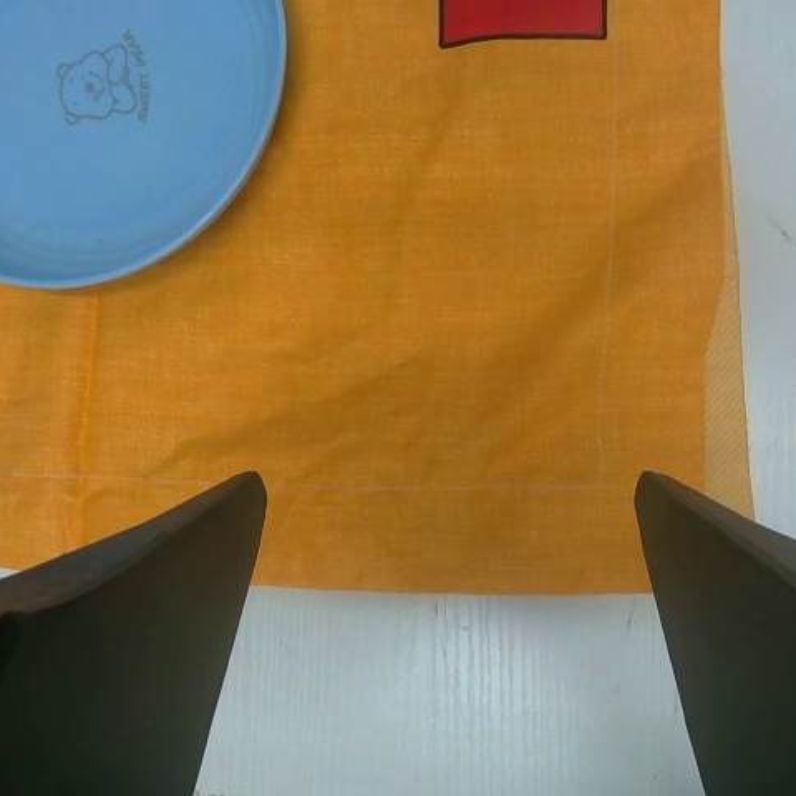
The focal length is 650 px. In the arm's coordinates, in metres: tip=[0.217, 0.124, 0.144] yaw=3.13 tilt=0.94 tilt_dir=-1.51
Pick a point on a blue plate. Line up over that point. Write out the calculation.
Blue plate: pixel (92, 131)
Where the gripper would land: (476, 463)
Offset right in the picture: about -0.178 m
Offset up in the picture: about 0.154 m
Picture right, in the arm's axes = (cos(yaw), sin(yaw)) = (cos(3.13), sin(3.13)) = (-1.000, 0.012)
Picture up, in the arm's axes = (-sin(yaw), cos(yaw)) = (-0.012, -1.000)
Move = offset right * picture right + offset up * picture up = -0.178 * (-1.000, 0.012) + 0.154 * (-0.012, -1.000) = (0.176, -0.156) m
Target = tip + move = (0.217, 0.124) + (0.176, -0.156) = (0.393, -0.032) m
Distance to move = sqrt(0.176^2 + (-0.156)^2) = 0.235 m
Lined up before the move (within 0.02 m)? 0.235 >= 0.02, so no
